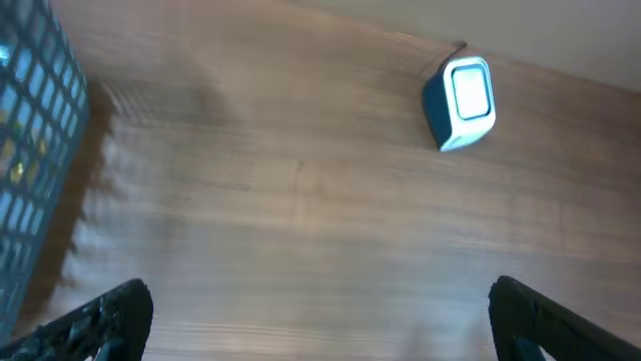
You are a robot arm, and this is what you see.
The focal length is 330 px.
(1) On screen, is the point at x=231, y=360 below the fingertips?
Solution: yes
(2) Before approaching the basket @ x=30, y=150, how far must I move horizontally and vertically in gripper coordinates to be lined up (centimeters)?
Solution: 25.8 centimeters left, then 2.9 centimeters down
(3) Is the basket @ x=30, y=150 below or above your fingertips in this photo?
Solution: above
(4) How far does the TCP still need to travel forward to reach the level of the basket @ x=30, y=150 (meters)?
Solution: 0.197 meters
